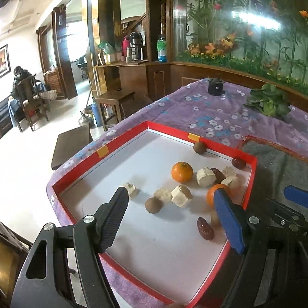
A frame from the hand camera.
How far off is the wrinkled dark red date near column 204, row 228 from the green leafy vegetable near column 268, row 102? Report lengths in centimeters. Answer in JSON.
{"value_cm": 46.5}
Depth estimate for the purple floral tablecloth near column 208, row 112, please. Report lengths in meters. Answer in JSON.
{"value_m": 0.439}
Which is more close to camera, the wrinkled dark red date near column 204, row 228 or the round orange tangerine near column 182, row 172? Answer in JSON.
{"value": "wrinkled dark red date"}
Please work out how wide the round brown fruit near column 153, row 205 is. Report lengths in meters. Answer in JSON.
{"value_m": 0.022}
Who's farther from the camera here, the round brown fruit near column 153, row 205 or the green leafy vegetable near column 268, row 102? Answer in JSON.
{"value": "green leafy vegetable"}
